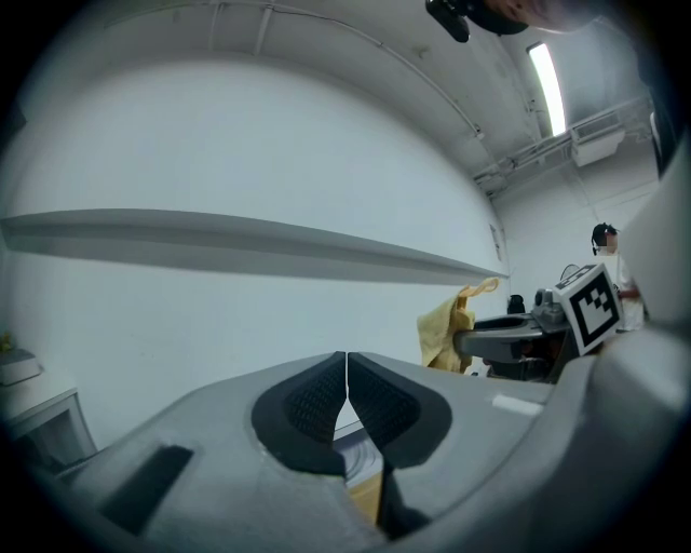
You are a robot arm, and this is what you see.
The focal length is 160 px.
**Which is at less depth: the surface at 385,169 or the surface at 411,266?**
the surface at 385,169

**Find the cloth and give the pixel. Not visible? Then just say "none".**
448,326

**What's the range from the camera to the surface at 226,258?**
52.9 centimeters

